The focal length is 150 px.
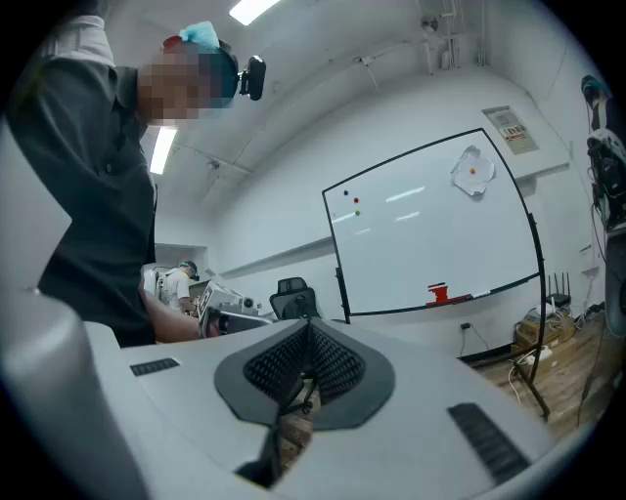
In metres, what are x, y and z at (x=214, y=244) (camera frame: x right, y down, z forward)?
(-2.274, -0.114, 3.017)

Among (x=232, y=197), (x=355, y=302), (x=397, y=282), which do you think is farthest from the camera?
(x=232, y=197)

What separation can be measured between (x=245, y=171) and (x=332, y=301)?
8.061 feet

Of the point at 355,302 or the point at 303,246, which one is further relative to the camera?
the point at 303,246

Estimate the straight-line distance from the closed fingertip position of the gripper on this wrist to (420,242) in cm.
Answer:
87.3

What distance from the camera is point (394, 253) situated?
0.811 metres

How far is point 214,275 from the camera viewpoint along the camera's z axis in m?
3.006

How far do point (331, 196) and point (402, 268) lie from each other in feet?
2.251

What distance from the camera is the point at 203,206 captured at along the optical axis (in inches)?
112.99

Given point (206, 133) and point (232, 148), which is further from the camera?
point (232, 148)

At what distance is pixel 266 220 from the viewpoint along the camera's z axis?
6.845 feet

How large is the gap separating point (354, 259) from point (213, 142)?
230.0 cm

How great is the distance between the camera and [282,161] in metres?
1.967

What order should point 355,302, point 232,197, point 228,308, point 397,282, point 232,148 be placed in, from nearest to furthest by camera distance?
point 228,308 < point 397,282 < point 355,302 < point 232,148 < point 232,197

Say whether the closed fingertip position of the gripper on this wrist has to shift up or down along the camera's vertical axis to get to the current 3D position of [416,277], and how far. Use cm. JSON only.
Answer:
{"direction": "down", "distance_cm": 10.8}

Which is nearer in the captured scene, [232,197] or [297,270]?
[297,270]

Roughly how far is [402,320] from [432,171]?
127.0 cm

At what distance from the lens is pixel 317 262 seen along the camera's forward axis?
1.718 metres

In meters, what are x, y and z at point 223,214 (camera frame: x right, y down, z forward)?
(-1.966, -0.765, 2.876)

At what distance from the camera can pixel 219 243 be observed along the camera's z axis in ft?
9.615

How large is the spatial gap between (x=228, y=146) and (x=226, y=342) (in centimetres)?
250.2

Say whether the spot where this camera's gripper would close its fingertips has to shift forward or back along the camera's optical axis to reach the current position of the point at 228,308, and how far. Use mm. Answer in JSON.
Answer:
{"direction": "forward", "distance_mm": 105}

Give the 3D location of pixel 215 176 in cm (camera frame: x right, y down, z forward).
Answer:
(-171.3, -127.8, 214.5)

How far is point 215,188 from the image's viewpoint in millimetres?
2457

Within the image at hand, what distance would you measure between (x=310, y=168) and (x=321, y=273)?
1.291m

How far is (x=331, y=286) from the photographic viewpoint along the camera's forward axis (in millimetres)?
1612

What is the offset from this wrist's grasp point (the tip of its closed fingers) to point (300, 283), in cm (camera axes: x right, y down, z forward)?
(-15.2, 34.8, 160.0)
